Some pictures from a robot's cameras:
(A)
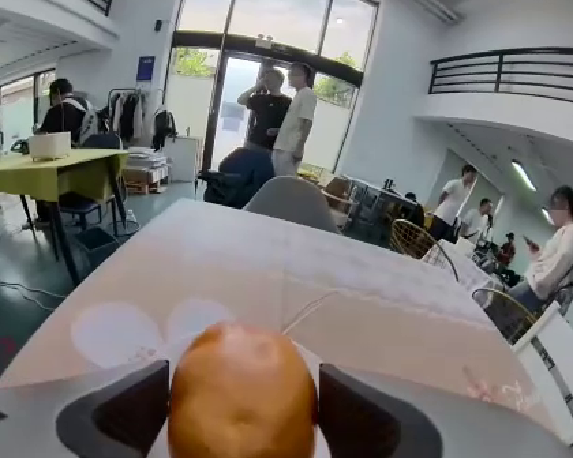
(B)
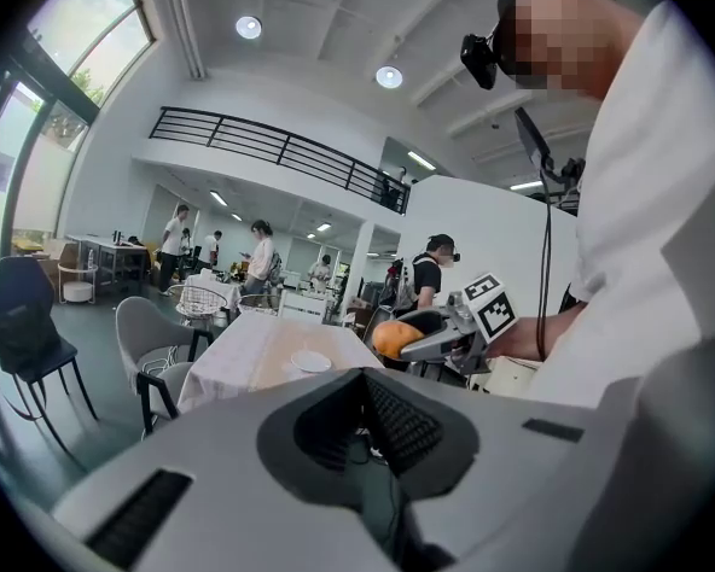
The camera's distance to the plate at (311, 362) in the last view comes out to 0.65 m.
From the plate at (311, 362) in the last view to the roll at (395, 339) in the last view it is 0.50 m.
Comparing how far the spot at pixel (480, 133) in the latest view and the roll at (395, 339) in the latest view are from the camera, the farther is the spot at pixel (480, 133) in the latest view.
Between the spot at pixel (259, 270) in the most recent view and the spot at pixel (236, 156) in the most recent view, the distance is 2.54 m.
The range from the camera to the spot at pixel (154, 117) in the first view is 2.81 m.
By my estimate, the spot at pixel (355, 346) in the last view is 0.94 m from the camera.
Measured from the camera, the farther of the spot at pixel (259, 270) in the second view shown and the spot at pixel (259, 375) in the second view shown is the spot at pixel (259, 270) in the second view shown.
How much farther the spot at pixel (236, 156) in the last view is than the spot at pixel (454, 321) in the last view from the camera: 2.37 m.
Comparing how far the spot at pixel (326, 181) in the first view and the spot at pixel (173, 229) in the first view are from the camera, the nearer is the spot at pixel (173, 229) in the first view.
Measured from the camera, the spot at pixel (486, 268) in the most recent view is 2.25 m away.
